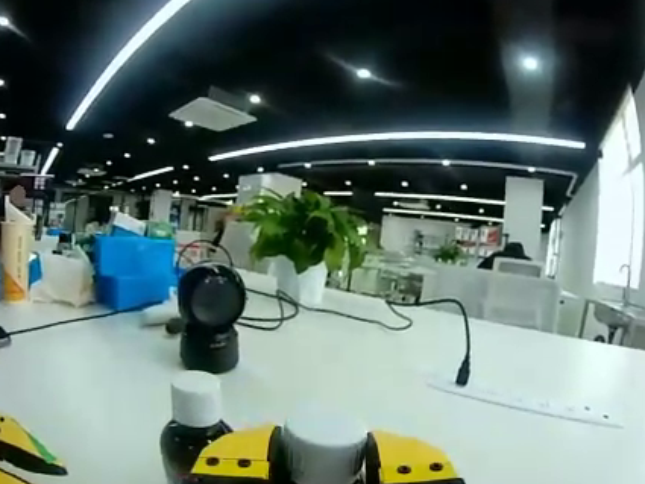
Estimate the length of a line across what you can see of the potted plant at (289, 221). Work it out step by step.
Real size ~ 28.2 cm
Endpoints: (262, 194), (335, 269)
Size in the image = sqrt((335 - 262)**2 + (269 - 194)**2) = 105 px
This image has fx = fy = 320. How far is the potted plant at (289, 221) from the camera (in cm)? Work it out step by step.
Depth = focal length * real size / size in the image = 320 * 28.2 / 105 = 85.9 cm
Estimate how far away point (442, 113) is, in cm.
333.4
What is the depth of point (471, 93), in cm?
277.9
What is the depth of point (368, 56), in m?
2.56
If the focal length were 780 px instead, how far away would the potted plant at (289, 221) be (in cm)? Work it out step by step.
Depth = focal length * real size / size in the image = 780 * 28.2 / 105 = 209.5 cm
